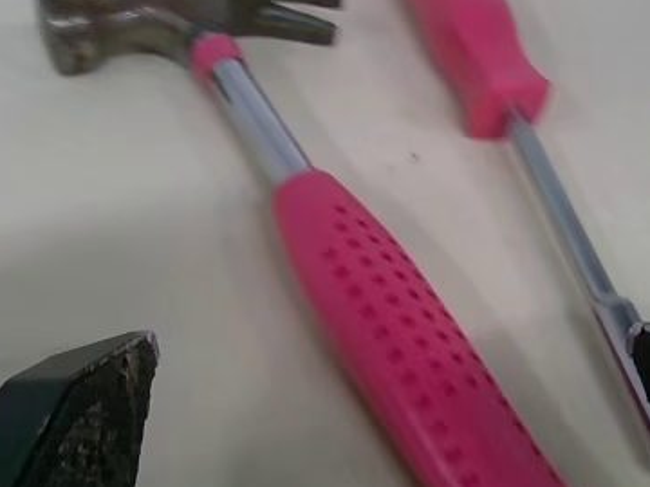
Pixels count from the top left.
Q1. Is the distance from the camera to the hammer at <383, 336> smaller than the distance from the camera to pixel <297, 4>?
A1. Yes

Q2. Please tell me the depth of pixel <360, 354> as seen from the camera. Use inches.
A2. Its depth is about 4.6 in.

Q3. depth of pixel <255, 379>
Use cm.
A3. Approximately 12.4 cm.

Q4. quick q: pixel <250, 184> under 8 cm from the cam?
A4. No

